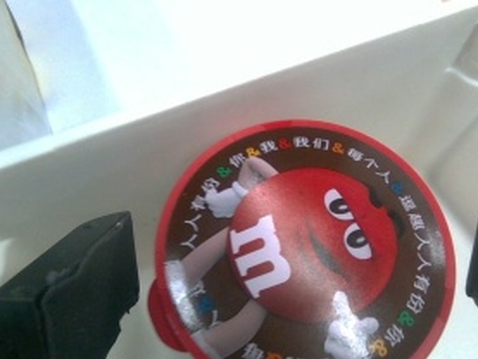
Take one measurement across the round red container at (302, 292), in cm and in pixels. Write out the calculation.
Actual size ≈ 6.1 cm
Edge pixels: (163, 218), (447, 312)
Size in pixels = √((447 - 163)² + (312 - 218)²) = 299 px
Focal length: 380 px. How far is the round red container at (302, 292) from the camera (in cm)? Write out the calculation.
Depth = focal length · actual size / size in pixels = 380 · 6.1 / 299 = 7.8 cm
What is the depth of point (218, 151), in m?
0.088
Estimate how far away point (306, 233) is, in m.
0.078
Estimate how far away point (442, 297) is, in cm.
7.5
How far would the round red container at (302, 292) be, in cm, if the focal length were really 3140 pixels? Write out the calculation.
Depth = focal length · actual size / size in pixels = 3140 · 6.1 / 299 = 64.1 cm
